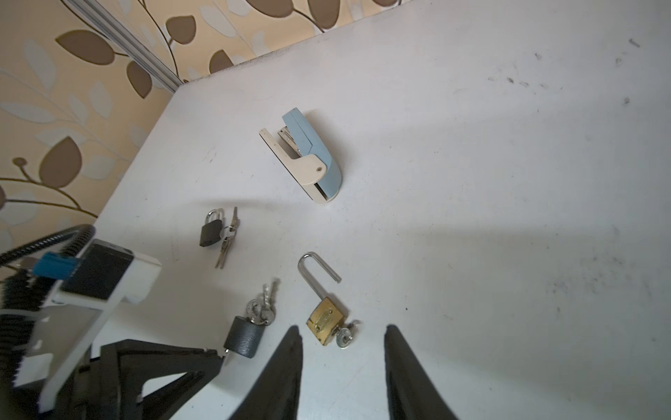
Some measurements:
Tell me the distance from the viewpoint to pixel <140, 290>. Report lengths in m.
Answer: around 0.171m
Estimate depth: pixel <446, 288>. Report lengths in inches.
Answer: around 7.7in
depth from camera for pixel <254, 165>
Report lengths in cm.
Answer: around 37.4cm
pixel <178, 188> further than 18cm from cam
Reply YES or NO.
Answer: YES
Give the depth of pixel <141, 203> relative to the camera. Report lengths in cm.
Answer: around 47.4cm
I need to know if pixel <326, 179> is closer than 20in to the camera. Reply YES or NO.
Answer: YES
